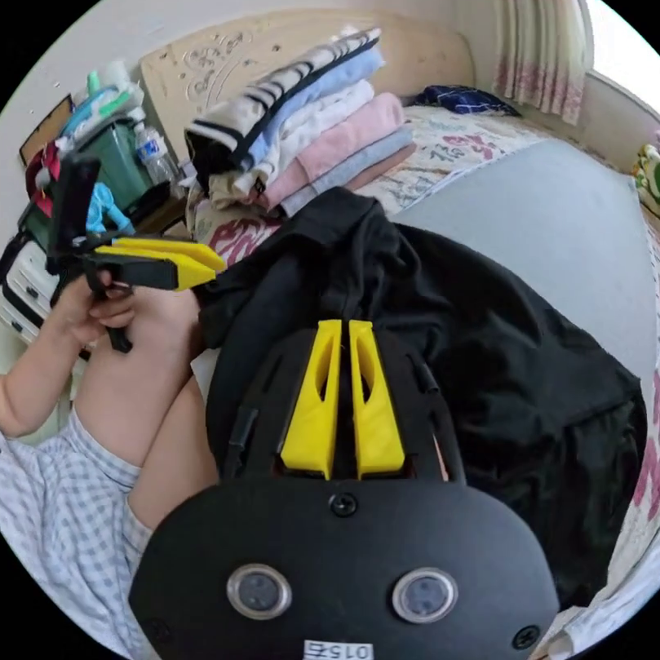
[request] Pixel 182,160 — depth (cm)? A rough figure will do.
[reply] Depth: 78 cm.
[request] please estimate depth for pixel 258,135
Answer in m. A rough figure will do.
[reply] 0.25 m from the camera.
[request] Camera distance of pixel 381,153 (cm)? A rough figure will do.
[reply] The camera is 44 cm from pixel 381,153.
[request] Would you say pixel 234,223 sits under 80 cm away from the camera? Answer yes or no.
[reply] yes
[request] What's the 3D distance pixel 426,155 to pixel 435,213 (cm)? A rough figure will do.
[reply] ~36 cm
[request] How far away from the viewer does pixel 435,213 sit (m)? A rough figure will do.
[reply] Somewhere near 0.34 m.
